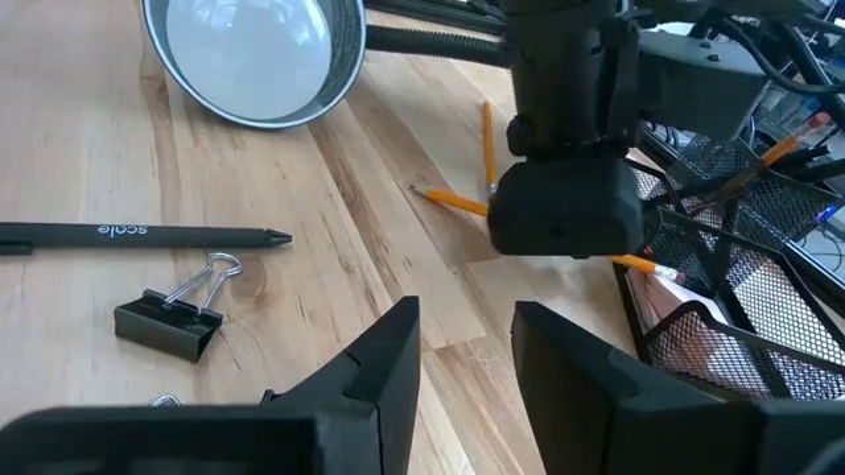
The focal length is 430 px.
Q: The black pen at (x=24, y=236) is not as close as the pencil at (x=485, y=107) to which side edge of the photo, left or right?
A: Right.
Q: If the gripper moved a little to the left in this view, would it get closer to the pencil at (x=485, y=107)?
A: No.
Q: In pixel coordinates with the origin at the top-left and y increasing downward, which has the smaller y value: the pencil at (x=485, y=107) or the clip at (x=160, y=322)?
A: The pencil.
Q: Pulling the clip at (x=160, y=322) toward the side edge of the photo it's closest to: right or left?
A: Left.
Q: If the robot grabbed the clip at (x=160, y=322) when it meant to grab the black pen at (x=24, y=236), did it err to the left or right?
A: Right.
